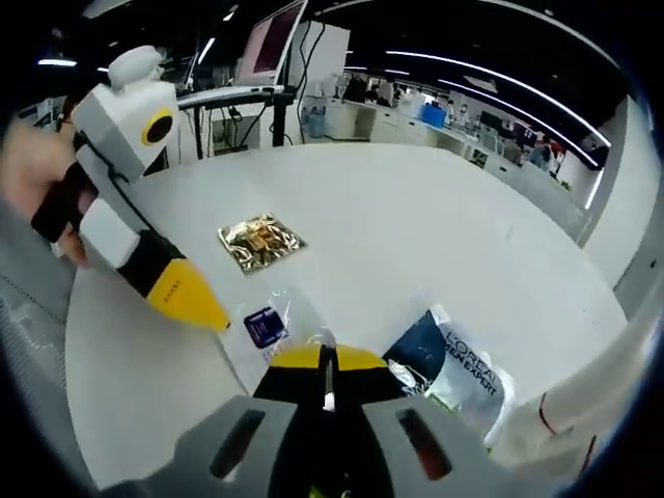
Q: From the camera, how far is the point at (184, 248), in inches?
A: About 6.8 in
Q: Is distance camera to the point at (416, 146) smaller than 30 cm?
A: No
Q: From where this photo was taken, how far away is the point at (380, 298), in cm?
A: About 16.3 cm
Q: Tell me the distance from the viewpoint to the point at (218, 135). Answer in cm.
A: About 213.0 cm
